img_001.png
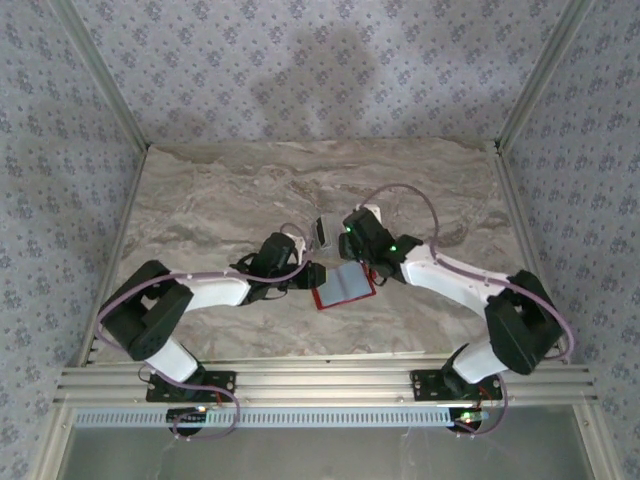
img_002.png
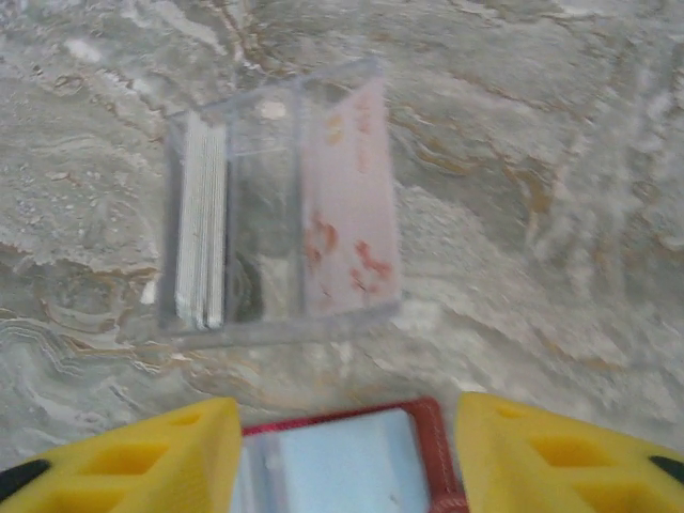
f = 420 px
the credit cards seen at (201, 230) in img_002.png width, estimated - 18 mm
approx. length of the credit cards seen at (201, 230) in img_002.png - 87 mm
